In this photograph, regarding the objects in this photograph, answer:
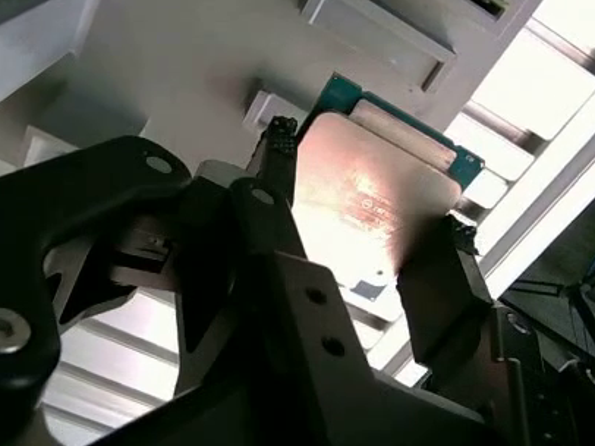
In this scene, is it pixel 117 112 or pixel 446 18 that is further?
pixel 117 112

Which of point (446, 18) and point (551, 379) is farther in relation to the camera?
point (446, 18)

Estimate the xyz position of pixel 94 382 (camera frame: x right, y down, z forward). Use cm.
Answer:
(-11.8, 9.3, 34.0)

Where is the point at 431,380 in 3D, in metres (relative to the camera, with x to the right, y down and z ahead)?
(0.029, 0.034, 0.123)

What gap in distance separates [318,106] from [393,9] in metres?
0.098

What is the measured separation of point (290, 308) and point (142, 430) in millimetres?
25

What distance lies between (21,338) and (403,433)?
0.046 meters

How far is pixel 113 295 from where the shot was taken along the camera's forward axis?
10.3cm

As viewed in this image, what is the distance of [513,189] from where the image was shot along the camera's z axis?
260 mm

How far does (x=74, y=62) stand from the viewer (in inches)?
9.12

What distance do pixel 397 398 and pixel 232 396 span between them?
0.024m

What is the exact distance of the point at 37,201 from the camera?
0.086 m

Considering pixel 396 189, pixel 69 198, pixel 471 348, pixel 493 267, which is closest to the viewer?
pixel 69 198

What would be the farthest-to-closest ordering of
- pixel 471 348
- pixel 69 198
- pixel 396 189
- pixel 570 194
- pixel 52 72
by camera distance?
pixel 570 194, pixel 52 72, pixel 396 189, pixel 471 348, pixel 69 198

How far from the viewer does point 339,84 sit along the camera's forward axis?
5.28 inches

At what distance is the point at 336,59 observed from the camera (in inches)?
8.83

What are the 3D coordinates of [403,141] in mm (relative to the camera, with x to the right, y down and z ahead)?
(25, -19, 138)

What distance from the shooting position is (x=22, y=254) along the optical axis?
0.076 m

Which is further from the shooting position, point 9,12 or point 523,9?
point 523,9

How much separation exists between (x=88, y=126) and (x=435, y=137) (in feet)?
0.457

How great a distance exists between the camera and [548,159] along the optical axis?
250 millimetres

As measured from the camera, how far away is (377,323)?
307 millimetres

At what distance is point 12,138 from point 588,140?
0.808 feet
